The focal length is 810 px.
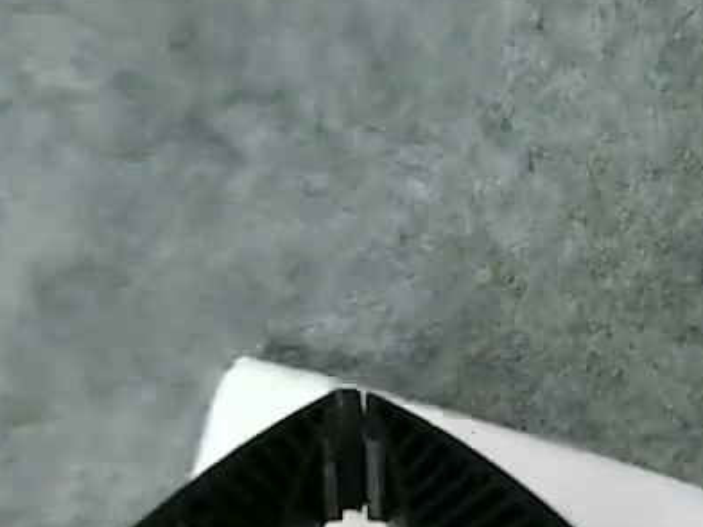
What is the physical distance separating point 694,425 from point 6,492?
126mm

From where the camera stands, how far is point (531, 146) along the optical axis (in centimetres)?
14.9

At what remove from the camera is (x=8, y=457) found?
0.147 metres

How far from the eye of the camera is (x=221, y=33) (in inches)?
5.76

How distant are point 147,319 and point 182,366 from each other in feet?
0.034

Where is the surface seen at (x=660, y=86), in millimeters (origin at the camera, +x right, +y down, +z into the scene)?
(57, -33, 149)

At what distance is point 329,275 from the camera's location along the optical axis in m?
0.149

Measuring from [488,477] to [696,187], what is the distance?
3.01 inches

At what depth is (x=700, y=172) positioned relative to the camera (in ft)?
0.490

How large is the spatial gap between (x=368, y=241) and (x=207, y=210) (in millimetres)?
29

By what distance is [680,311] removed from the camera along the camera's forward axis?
0.151 meters

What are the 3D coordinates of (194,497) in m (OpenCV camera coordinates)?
(-0.020, 0.029, 0.103)

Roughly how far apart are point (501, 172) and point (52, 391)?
0.293 feet

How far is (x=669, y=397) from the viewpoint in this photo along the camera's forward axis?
0.152 m

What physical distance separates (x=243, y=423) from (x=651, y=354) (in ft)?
0.253

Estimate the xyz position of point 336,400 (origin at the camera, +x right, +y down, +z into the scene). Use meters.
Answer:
(-0.002, 0.021, 0.125)

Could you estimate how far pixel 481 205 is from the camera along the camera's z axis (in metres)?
0.149

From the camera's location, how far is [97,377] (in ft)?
0.483
